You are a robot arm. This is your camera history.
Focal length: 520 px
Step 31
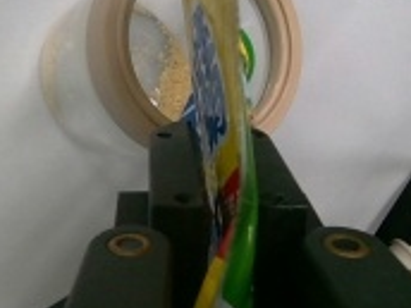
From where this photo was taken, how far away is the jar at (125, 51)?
0.165 meters
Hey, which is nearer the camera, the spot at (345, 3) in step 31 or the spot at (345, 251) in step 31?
the spot at (345, 251) in step 31
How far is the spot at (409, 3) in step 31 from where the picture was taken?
0.362 meters
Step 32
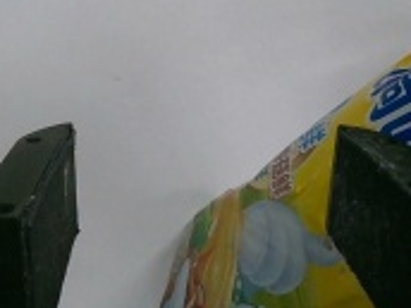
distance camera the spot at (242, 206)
0.166 meters
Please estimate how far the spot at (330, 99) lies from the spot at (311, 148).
0.189 meters
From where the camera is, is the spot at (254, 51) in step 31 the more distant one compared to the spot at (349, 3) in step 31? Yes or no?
no
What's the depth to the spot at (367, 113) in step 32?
0.138 meters
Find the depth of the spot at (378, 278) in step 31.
0.070 meters
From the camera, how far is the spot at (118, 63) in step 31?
0.164 meters
